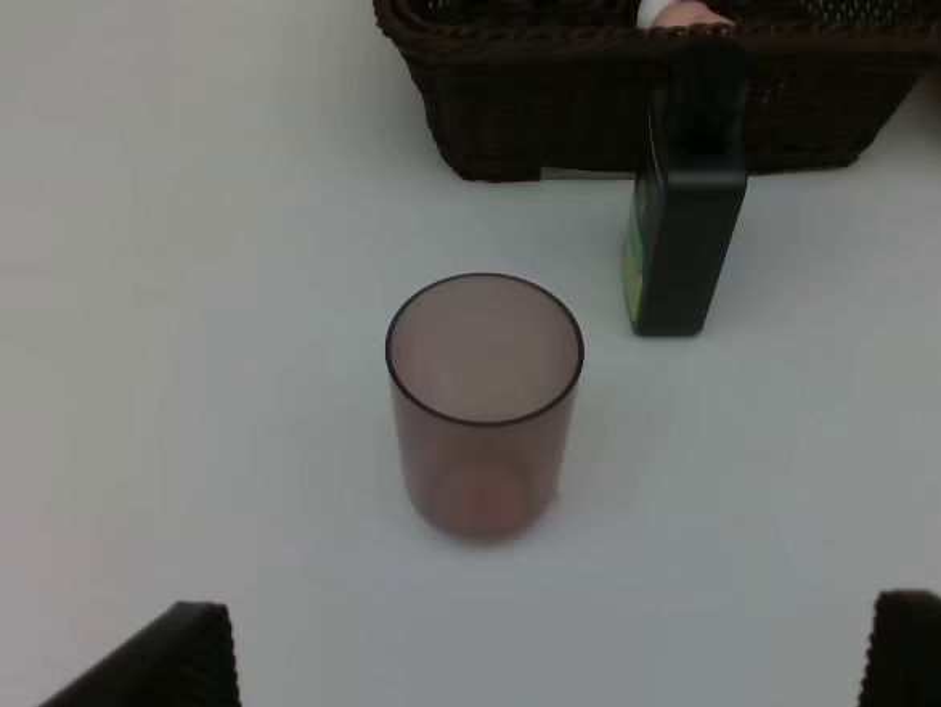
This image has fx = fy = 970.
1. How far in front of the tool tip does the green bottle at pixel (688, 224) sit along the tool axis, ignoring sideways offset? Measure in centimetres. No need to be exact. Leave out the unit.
30
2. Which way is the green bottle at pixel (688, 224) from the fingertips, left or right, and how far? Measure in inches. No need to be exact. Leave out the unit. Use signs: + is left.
-3
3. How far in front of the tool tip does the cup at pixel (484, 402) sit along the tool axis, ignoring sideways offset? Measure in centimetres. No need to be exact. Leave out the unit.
27
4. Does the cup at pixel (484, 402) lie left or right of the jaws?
left
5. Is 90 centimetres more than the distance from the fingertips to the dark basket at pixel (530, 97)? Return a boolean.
true
